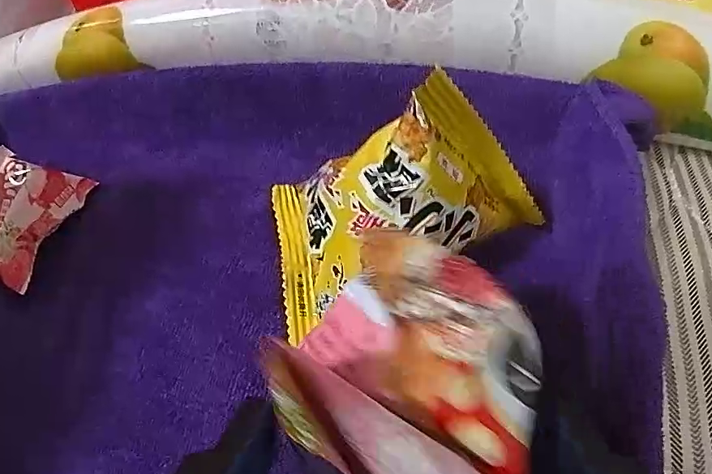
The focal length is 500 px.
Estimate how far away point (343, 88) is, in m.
0.184
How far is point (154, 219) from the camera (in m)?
0.181
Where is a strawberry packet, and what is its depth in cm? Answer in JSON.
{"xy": [409, 398], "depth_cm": 9.4}
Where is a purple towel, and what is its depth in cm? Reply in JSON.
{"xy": [66, 398], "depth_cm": 13.9}
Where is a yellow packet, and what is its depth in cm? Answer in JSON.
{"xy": [431, 174], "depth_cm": 12.3}
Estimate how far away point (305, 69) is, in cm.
18.3
